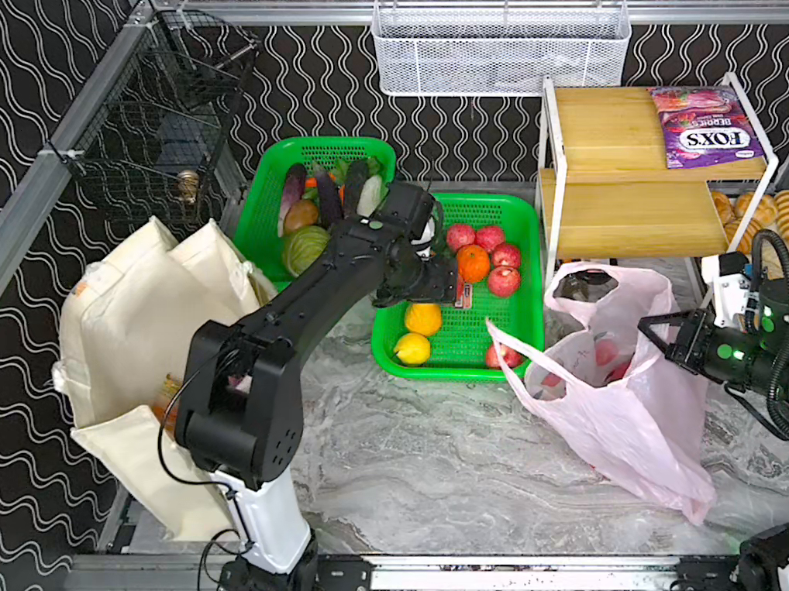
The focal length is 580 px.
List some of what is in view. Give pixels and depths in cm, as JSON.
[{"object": "purple eggplant", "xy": [294, 187], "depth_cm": 117.3}, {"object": "purple Fox's berries candy bag", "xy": [702, 126], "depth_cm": 79.8}, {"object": "white wooden two-tier shelf", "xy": [625, 175], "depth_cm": 79.0}, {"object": "yellow lemon", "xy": [412, 348], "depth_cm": 92.9}, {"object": "orange tangerine", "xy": [474, 260], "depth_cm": 103.0}]
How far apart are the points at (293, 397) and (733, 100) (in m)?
0.711
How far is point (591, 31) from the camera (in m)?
0.953
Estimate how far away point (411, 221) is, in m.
0.746
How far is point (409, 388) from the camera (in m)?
0.942
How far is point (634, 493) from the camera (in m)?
0.800
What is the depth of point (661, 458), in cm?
71.4
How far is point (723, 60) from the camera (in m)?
1.039
